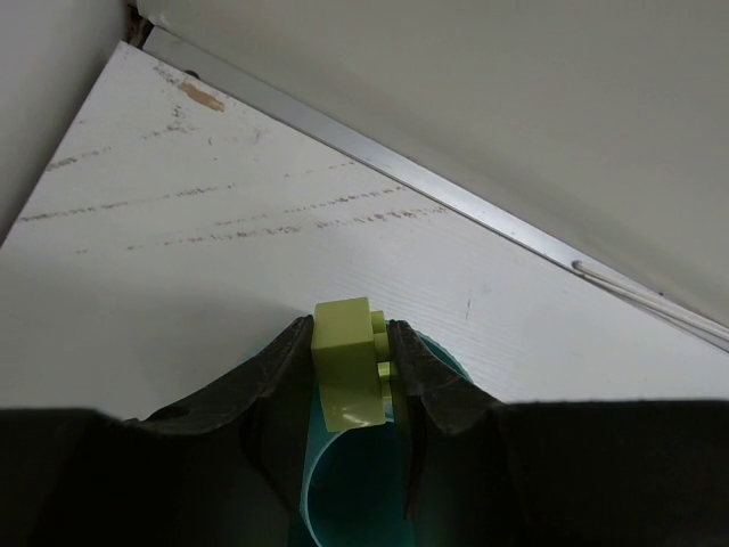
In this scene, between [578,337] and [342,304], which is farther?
[578,337]

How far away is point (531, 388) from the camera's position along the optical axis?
35.7 cm

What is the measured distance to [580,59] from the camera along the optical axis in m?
0.23

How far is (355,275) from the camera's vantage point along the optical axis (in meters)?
0.32

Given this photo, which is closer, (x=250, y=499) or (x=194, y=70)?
(x=250, y=499)

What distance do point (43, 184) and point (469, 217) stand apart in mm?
299

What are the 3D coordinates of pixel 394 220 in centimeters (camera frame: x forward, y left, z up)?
(33.3, -2.0, 4.4)

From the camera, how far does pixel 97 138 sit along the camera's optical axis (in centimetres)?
27.3

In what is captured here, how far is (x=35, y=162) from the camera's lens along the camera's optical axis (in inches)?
10.44

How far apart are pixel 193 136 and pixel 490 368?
0.27 meters

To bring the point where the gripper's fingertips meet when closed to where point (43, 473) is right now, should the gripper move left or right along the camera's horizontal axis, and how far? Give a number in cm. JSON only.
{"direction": "left", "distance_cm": 1.7}

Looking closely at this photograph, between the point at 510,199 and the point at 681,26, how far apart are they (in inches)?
7.51

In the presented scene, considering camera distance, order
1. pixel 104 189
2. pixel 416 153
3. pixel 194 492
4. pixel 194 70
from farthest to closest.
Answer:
1. pixel 416 153
2. pixel 194 70
3. pixel 104 189
4. pixel 194 492

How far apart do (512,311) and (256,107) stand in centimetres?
24.9

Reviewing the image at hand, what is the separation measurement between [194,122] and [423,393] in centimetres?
27.4

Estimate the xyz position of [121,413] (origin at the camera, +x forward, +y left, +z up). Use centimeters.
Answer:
(26.3, 14.7, -7.9)

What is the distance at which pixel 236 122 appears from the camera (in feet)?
0.99

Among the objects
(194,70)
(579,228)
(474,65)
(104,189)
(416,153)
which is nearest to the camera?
(474,65)

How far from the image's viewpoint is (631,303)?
40.8cm

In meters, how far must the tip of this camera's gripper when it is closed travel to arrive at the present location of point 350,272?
0.17

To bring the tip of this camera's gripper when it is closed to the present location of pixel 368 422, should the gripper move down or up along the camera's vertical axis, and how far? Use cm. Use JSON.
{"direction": "down", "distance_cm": 2.9}

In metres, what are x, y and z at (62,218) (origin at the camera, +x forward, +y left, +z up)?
(0.263, 0.182, 0.037)

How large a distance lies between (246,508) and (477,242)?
12.34 inches

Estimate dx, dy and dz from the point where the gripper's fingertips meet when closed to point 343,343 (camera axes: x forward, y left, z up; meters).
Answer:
(-0.016, 0.001, -0.003)

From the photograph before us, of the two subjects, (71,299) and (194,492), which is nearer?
(194,492)

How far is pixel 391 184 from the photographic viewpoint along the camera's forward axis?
1.099 feet

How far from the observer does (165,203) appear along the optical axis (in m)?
0.28
